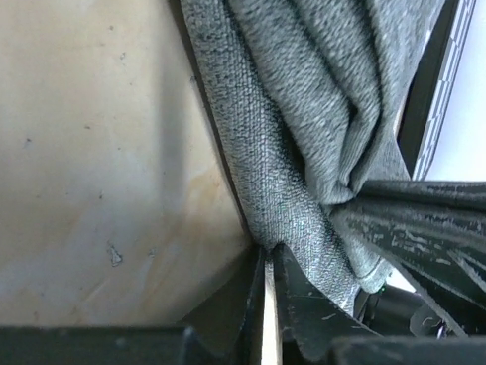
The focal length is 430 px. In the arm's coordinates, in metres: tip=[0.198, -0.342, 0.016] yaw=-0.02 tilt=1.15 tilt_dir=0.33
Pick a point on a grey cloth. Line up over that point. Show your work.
Grey cloth: pixel (309, 30)
Spot straight below the gripper: (268, 255)
Offset right in the picture ≈ -0.018 m (as if seen from straight overhead; perspective puts the point's pixel right of the landing spot)
Offset up in the picture ≈ 0.078 m
Picture right, in the arm's axes = (cos(yaw), sin(yaw)) = (cos(-0.02), sin(-0.02)) = (1.000, -0.020)
Picture up, in the arm's axes = (-sin(yaw), cos(yaw)) = (0.020, 1.000)
Move = offset right * picture right + offset up * picture up = -0.018 * (1.000, -0.020) + 0.078 * (0.020, 1.000) = (-0.016, 0.078) m
Goal = tip + move = (0.198, -0.342) + (-0.016, 0.078) = (0.182, -0.264) m
Length of the move = sqrt((-0.016)^2 + 0.078^2) = 0.080 m
Lined up before moving (within 0.02 m)? 0.080 >= 0.02, so no
